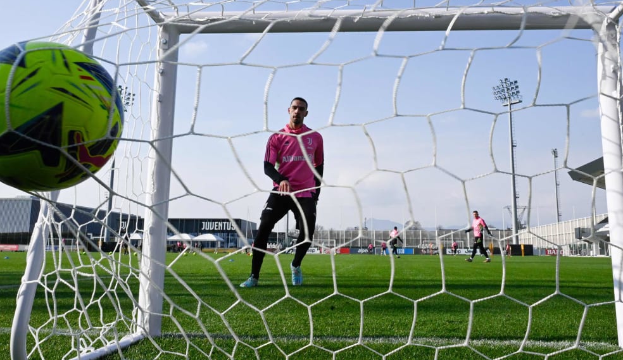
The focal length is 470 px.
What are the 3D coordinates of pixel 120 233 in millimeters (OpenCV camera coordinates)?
(-1195, 333, 3007)

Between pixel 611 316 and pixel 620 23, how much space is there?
2113 mm

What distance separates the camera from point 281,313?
10.8 ft

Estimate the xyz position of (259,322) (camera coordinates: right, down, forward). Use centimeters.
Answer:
(-32, 90, 300)

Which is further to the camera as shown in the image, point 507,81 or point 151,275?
point 507,81

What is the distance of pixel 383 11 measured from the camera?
255cm

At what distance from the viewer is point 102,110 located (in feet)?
5.42

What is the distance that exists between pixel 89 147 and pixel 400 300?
3.09m

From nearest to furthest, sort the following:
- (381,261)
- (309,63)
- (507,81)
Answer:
(309,63), (381,261), (507,81)

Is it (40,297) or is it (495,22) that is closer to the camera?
(495,22)

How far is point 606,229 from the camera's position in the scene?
3.04m

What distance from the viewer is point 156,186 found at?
8.84ft

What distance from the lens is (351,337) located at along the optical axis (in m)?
2.53

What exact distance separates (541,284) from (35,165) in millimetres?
6107

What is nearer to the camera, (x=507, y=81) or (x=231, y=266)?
(x=231, y=266)

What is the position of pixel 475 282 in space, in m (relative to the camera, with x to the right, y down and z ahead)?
(2.17, 1.35, 6.21)

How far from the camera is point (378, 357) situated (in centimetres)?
215

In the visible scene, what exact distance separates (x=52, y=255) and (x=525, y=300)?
152 inches

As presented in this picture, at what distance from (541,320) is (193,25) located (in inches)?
112

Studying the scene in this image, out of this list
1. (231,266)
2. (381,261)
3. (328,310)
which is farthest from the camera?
(381,261)

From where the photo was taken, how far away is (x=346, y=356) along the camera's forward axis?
215cm

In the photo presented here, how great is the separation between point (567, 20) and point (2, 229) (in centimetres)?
5075

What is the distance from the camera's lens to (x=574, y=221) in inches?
1286
